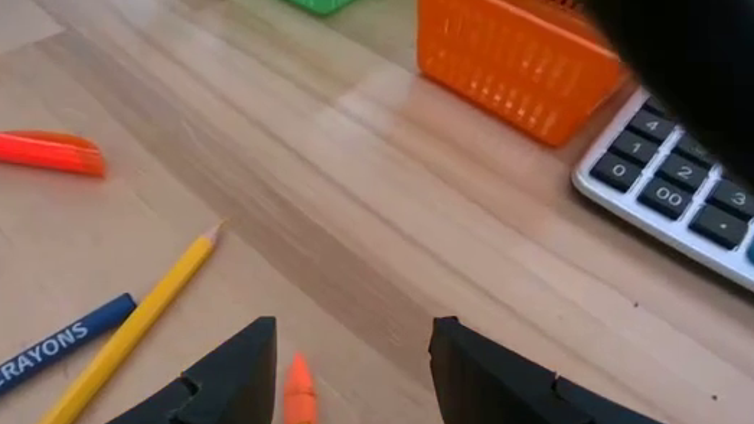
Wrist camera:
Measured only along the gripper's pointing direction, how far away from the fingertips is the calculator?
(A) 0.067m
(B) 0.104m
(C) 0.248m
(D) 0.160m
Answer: B
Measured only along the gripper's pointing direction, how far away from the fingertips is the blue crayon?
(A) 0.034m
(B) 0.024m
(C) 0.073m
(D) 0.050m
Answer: A
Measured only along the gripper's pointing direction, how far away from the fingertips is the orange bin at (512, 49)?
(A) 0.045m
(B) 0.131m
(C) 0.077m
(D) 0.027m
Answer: B
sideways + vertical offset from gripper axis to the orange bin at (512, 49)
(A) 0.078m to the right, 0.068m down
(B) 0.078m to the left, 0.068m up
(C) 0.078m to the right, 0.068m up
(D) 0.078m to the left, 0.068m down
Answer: C
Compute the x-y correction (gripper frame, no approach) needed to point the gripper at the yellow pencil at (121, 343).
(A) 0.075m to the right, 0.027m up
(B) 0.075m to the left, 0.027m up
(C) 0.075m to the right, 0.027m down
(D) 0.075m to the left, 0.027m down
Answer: D
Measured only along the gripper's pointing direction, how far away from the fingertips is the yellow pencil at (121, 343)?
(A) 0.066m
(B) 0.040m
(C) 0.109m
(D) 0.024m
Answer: B
